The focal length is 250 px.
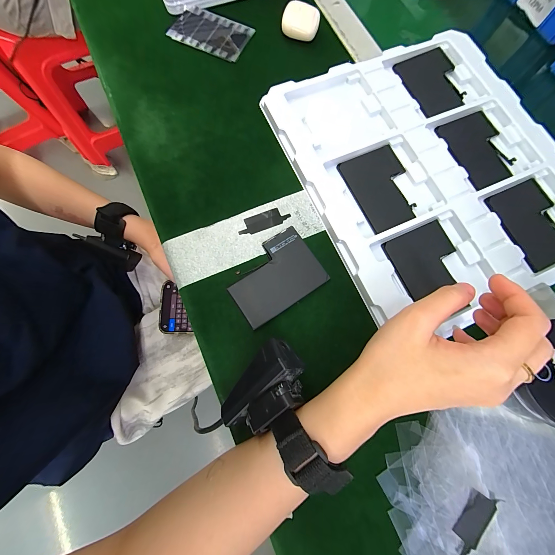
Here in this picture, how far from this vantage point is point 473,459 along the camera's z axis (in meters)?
0.213

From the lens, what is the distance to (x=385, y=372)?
0.157 metres

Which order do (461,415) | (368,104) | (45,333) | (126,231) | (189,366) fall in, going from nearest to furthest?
(461,415) < (45,333) < (368,104) < (126,231) < (189,366)

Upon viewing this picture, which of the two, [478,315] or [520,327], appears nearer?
[520,327]

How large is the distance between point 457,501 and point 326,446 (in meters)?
0.150

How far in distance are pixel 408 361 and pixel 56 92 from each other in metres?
1.283

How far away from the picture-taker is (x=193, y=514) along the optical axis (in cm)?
16.8

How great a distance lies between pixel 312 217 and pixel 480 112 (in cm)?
26.3

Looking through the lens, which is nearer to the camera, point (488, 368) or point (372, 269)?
point (488, 368)

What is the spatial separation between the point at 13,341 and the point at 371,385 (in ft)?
1.053

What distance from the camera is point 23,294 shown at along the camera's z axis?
25.7 cm

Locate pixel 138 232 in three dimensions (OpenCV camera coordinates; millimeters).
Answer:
(-191, -61, 339)

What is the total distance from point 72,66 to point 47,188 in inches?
46.95

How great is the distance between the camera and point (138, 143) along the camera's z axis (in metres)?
0.281

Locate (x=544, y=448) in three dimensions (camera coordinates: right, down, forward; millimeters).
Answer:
(237, 152, 219)

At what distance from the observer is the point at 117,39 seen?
1.042ft

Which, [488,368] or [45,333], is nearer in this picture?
[488,368]

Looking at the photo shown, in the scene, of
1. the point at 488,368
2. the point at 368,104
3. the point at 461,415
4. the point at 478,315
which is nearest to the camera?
the point at 488,368

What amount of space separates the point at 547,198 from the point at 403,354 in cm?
29.8

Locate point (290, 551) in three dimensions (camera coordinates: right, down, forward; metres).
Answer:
(0.010, 0.213, 0.192)

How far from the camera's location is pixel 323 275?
0.800 feet

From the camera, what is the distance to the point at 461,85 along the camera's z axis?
12.61 inches

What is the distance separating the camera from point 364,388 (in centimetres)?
16.0
